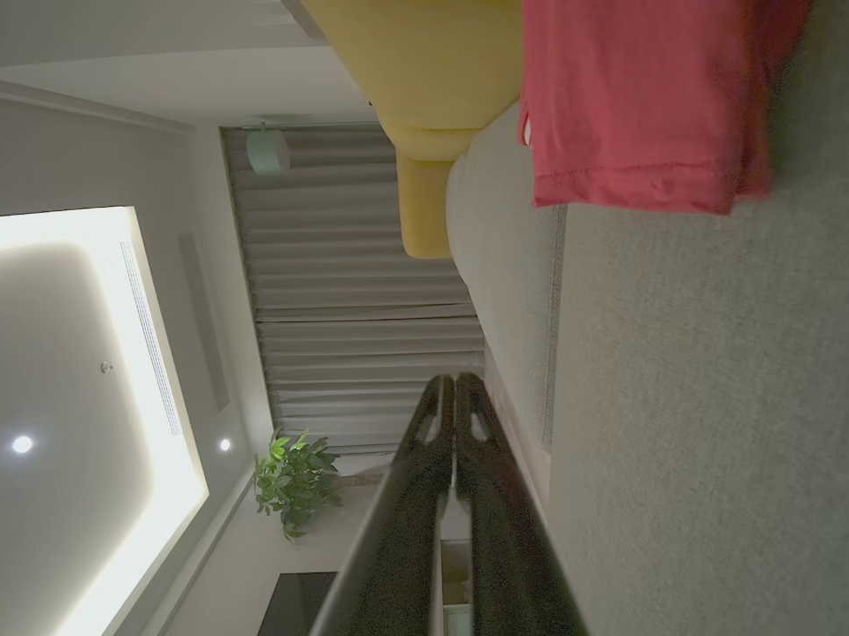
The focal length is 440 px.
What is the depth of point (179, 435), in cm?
321.2
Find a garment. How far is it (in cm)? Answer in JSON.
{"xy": [652, 71], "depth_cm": 14.2}
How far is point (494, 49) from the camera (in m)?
0.592
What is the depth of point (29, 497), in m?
2.095
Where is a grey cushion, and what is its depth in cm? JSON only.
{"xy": [507, 235], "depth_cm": 66.8}
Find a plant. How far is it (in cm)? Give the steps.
Position in the image: (294, 473)
Edges: (256, 492), (332, 481)
Size in pixels = √((332 − 256)² + (492 − 481)²) = 77 px
Real size ≈ 59.1 cm
Distance from the camera = focal length × real size ÷ size in pixels = 440 × 59.1 ÷ 77 = 337.7 cm
